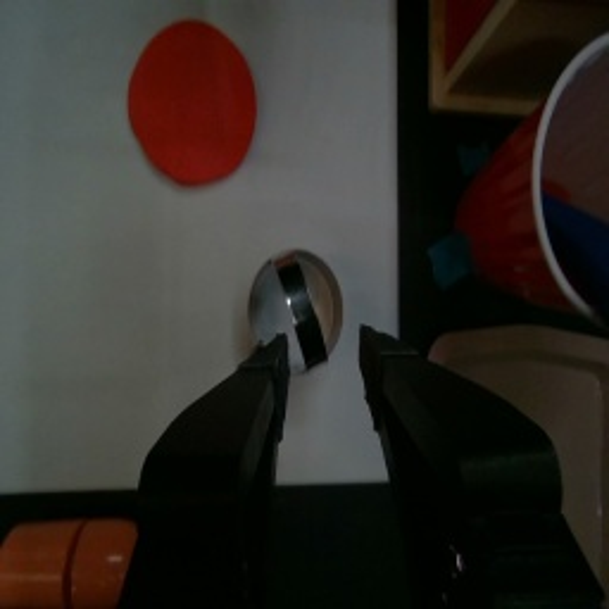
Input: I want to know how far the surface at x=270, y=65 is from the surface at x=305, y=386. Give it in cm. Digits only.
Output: 16.3
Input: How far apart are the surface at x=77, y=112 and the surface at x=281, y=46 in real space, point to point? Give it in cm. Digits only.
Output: 13.7
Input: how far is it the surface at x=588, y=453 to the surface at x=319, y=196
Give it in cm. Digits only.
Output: 23.5
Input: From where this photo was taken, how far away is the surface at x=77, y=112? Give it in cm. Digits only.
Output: 23.7
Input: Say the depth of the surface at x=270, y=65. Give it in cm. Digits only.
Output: 24.9
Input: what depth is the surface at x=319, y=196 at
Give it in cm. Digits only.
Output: 25.0
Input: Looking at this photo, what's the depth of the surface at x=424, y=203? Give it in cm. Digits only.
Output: 25.7
